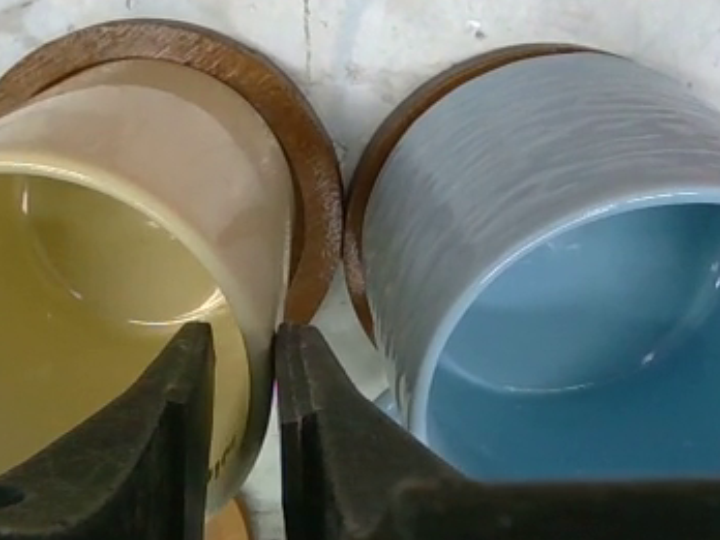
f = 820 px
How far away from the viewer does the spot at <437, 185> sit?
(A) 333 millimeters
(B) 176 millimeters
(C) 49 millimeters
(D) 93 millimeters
B
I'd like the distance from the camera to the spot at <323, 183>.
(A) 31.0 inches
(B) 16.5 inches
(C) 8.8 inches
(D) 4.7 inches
C
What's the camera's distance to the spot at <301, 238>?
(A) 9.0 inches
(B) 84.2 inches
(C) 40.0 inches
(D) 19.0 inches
A
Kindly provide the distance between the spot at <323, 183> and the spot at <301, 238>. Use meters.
0.018 meters
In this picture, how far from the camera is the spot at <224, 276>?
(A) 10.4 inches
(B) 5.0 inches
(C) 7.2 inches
B
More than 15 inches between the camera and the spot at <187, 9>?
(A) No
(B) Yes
A
